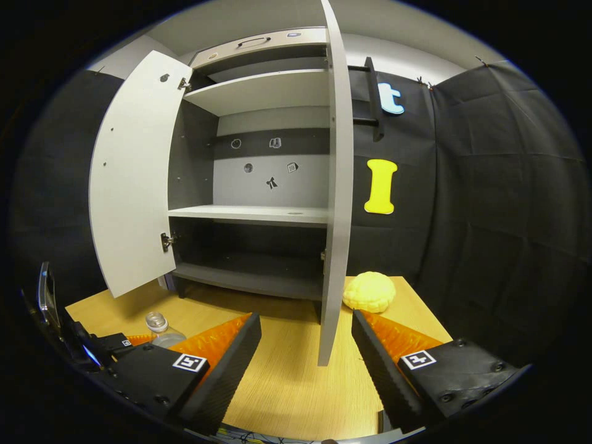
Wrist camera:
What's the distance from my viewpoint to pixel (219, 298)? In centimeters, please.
60.5 cm
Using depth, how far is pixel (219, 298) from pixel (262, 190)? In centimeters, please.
46.6 cm
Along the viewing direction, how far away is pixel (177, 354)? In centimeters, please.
6.3 cm
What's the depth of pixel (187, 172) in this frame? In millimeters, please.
570 mm
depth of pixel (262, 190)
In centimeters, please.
70.2 cm
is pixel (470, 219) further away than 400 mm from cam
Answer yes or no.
yes
